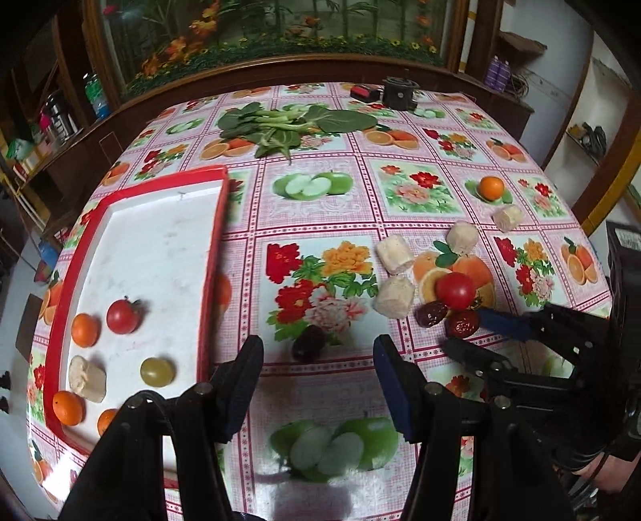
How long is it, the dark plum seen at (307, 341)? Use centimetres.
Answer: Estimated 2.7 centimetres.
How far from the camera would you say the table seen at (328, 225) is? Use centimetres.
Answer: 22.6 centimetres, roughly.
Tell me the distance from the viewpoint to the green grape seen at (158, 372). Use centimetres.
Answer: Maybe 14.0 centimetres.
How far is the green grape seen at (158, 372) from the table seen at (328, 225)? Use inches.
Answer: Approximately 7.5 inches.
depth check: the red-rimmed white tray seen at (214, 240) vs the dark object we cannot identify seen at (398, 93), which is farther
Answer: the dark object we cannot identify
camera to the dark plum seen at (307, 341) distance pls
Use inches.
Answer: Estimated at 6.2 inches.
